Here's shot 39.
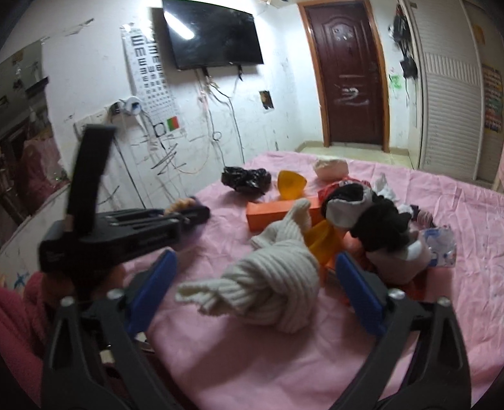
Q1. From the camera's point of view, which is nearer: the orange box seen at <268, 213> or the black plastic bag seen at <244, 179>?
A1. The orange box.

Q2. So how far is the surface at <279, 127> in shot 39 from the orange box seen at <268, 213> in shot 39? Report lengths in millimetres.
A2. 2006 millimetres.

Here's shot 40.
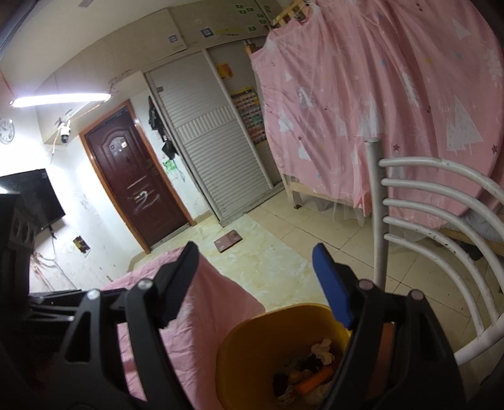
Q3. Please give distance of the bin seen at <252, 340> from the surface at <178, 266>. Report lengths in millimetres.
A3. 335 millimetres.

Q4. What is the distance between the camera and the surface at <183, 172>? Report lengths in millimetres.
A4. 2505 millimetres.

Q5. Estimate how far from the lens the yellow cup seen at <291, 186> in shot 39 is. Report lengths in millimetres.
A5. 260 millimetres.

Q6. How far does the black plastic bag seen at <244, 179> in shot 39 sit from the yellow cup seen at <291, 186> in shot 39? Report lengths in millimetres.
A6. 70 millimetres.

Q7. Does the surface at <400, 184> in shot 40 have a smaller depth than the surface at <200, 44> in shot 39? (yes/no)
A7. Yes.

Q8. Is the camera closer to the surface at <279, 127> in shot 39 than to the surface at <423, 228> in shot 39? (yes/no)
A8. No.

